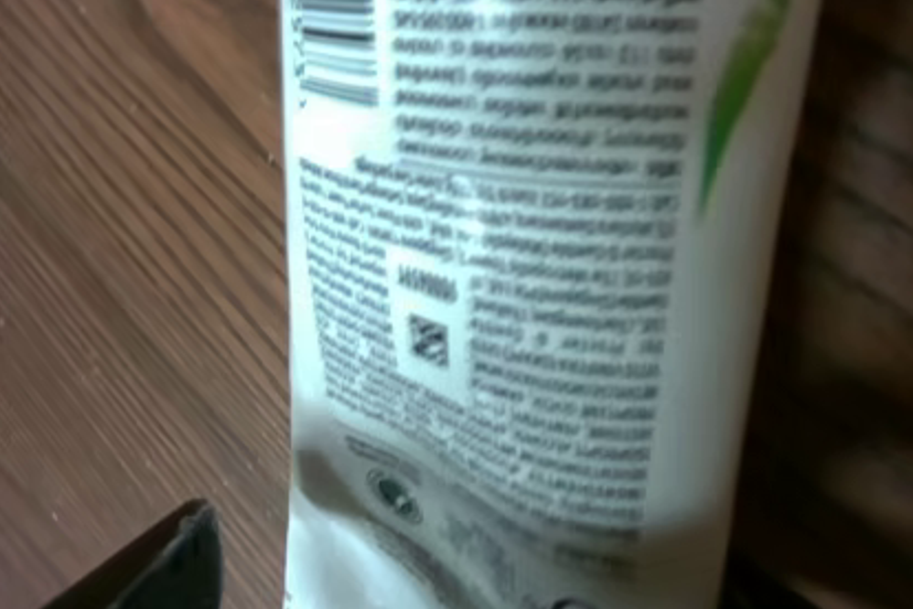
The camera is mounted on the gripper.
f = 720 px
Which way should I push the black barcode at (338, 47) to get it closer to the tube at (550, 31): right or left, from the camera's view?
right
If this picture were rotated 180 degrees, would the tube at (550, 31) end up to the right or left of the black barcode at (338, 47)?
left
